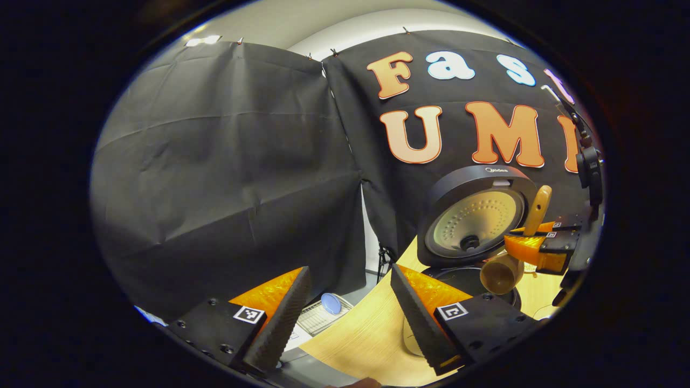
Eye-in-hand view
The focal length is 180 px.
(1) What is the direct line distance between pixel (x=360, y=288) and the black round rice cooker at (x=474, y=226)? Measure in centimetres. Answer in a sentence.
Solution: That's roughly 133.3 cm.
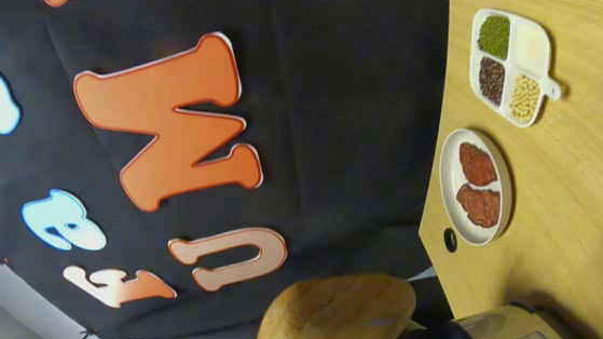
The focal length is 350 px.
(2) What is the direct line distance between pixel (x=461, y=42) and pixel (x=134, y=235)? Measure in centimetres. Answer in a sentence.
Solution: That's roughly 85.5 cm.
